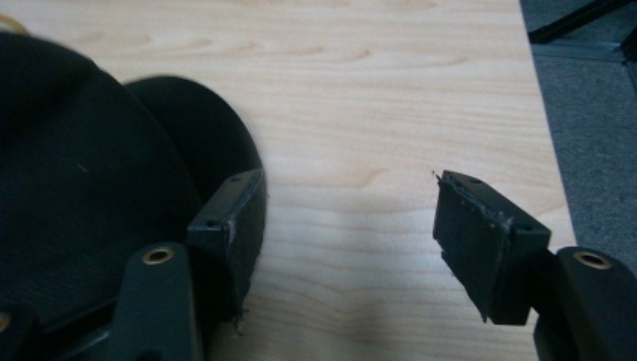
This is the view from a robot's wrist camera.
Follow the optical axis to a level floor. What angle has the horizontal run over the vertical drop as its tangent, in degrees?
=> 30
